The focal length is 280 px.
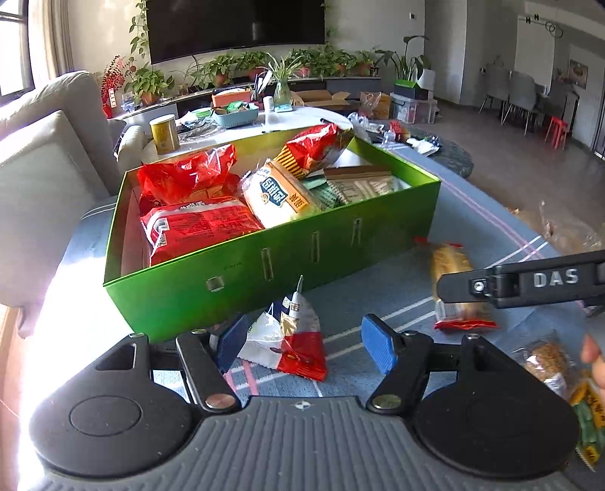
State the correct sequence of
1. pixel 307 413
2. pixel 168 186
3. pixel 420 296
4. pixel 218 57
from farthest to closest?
pixel 218 57, pixel 168 186, pixel 420 296, pixel 307 413

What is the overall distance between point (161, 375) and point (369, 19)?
126.15 inches

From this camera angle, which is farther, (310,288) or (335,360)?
(310,288)

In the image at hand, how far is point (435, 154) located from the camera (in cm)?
90.0

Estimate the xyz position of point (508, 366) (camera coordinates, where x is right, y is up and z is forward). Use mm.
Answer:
(63, -35, 65)

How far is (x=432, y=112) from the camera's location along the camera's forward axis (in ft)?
7.83

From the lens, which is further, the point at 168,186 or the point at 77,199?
the point at 77,199

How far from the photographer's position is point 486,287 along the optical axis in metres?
0.12

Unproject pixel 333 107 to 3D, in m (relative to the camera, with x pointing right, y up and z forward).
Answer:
(0.250, 1.164, 2.031)

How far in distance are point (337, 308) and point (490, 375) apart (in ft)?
0.47

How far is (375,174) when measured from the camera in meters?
0.26

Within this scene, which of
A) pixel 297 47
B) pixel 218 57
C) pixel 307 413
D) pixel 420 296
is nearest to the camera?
pixel 307 413

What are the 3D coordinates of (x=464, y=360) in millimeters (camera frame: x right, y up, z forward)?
(50, -33, 72)

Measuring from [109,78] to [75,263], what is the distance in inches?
83.70

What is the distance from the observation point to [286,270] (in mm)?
195

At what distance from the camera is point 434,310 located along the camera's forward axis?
0.20 metres

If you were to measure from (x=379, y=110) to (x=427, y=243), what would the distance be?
8.363ft

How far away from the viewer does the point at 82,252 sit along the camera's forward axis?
0.26 metres

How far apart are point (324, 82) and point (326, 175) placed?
2.42 metres

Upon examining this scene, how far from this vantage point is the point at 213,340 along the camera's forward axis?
0.10 meters

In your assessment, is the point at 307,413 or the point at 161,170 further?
the point at 161,170

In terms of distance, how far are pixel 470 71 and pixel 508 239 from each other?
14.403 ft

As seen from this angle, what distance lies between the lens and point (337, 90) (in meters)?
2.26
